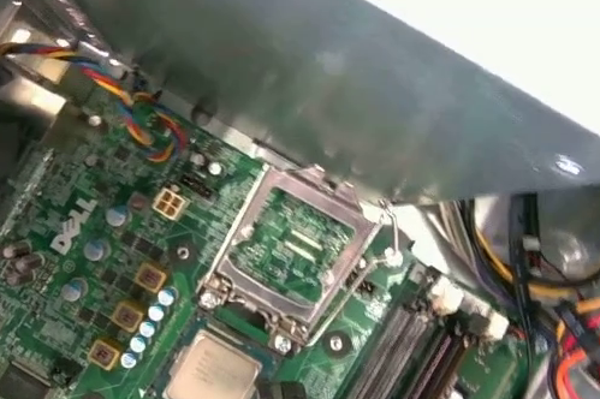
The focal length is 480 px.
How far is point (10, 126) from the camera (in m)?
0.14
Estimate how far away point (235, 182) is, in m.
0.20
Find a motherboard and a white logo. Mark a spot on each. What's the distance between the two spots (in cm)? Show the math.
Motherboard: at (138, 290), depth ≈ 20.0 cm
White logo: at (77, 218), depth ≈ 20.2 cm
Gap in the image plane ≈ 4.0 cm
Depth gap = 20.2 − 20.0 = 0.2 cm
Straight-line distance = √(gap in the image plane² + depth gap²) = √(4.0² + 0.2²) = 4.0 cm
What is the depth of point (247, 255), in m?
0.20
